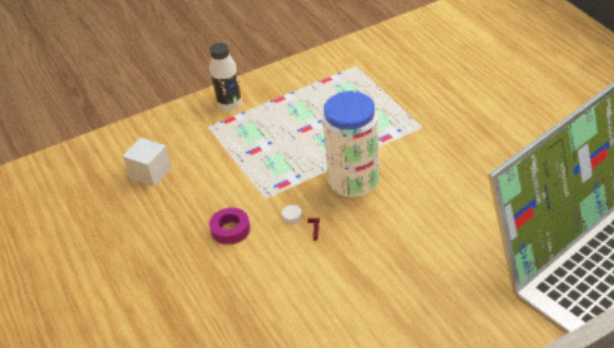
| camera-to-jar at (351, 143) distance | 124.5 cm. |
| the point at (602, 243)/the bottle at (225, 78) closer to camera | The point at (602, 243). |
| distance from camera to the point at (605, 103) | 116.4 cm. |
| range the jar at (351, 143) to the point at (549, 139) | 28.7 cm. |
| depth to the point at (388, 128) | 143.7 cm. |
